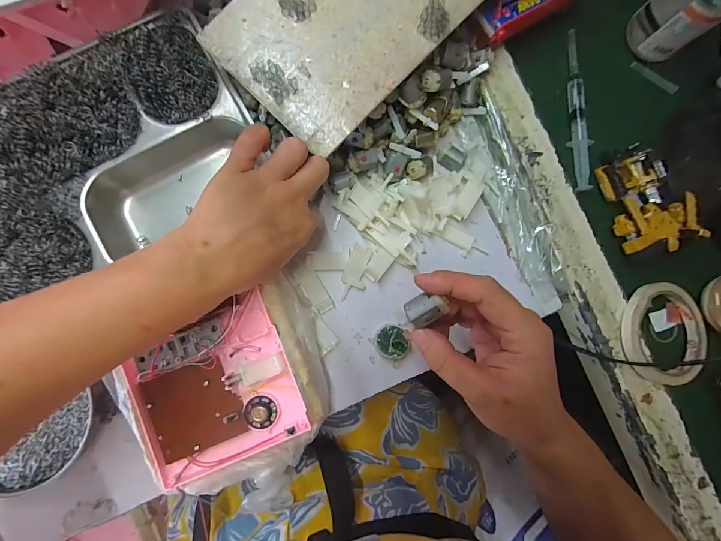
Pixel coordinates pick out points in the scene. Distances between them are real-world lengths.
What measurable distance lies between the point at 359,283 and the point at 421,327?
0.12m

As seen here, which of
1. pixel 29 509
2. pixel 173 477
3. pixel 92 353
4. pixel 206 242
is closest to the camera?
pixel 92 353

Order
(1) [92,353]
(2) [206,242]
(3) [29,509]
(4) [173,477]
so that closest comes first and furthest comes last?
(1) [92,353]
(2) [206,242]
(4) [173,477]
(3) [29,509]

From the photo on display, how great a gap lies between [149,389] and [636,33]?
0.59 metres

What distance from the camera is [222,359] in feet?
1.00

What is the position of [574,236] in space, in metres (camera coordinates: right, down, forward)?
(0.217, -0.034, 0.343)

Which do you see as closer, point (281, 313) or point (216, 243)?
point (216, 243)

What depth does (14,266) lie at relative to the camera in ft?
0.91

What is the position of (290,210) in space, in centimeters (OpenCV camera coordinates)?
(-5.2, -4.5, 24.9)

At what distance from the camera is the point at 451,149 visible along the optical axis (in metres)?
0.34

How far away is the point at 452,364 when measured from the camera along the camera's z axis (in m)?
0.21

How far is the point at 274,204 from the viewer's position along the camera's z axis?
0.800ft

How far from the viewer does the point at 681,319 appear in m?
0.35

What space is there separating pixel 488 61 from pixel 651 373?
0.34 meters

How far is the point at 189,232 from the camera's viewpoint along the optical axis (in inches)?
8.90

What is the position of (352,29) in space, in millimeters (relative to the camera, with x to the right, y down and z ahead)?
(-7, -200, 280)

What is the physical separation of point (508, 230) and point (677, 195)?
0.18 m

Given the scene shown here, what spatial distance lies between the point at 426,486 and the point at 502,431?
0.20 m

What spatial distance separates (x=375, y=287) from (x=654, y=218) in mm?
285

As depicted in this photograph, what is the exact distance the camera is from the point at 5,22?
320 mm

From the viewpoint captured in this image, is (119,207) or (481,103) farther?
(481,103)

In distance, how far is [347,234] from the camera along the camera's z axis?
0.35m

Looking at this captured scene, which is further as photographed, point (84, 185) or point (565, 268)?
point (565, 268)
